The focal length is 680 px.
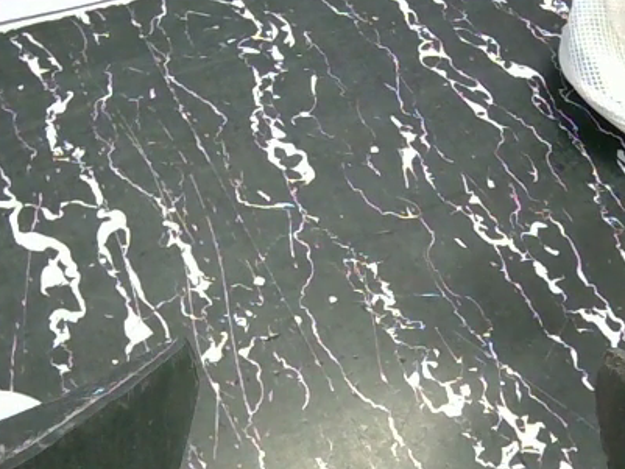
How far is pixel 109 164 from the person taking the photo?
1.556 ft

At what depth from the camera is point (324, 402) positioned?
40.6 centimetres

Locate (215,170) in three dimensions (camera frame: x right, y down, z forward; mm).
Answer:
(-64, -43, 479)

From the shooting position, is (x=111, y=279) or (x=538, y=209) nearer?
(x=111, y=279)

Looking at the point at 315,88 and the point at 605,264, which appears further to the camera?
the point at 315,88

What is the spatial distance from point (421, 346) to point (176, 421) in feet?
1.001

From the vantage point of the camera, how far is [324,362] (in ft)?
1.373

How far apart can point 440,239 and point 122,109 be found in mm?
240

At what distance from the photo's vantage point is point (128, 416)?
11.7 cm

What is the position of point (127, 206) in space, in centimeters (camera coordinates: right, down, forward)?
(-11.8, -1.7, 46.0)

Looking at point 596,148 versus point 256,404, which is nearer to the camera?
point 256,404

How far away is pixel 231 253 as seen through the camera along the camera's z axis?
1.475ft

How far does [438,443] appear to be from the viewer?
398mm

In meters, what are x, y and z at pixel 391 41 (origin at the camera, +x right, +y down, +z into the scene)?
(0.067, -0.157, 0.557)

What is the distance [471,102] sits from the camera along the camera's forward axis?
53.4 cm

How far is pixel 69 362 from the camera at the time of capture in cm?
40.6

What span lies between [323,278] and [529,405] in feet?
0.517

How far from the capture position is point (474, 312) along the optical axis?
0.444m

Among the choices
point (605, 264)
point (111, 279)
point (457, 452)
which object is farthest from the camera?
point (605, 264)

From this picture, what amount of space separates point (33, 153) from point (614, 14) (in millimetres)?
414

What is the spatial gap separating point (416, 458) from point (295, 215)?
181 millimetres

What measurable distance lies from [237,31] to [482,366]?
0.317 meters

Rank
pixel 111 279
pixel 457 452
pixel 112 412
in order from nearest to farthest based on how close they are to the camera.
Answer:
pixel 112 412, pixel 457 452, pixel 111 279
